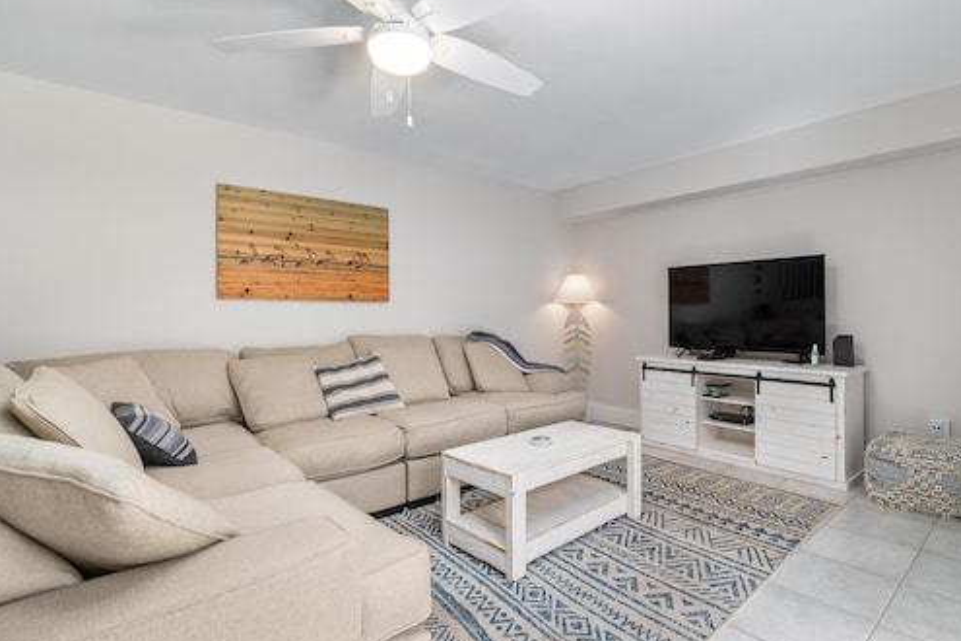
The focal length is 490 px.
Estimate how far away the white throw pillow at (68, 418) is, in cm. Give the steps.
Edge pixels: (21, 384), (143, 469)
Actual size ≈ 41.8 cm
Size in the image = √((143 − 21)² + (469 − 384)²) = 149 px
Depth = focal length × actual size ÷ size in the image = 490 × 41.8 ÷ 149 = 137.5 cm
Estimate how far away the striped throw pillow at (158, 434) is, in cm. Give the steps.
Edge pixels: (111, 403), (197, 462)
Actual size ≈ 40.9 cm
Size in the image = √((197 − 111)² + (462 − 403)²) = 104 px
Depth = focal length × actual size ÷ size in the image = 490 × 40.9 ÷ 104 = 192.7 cm
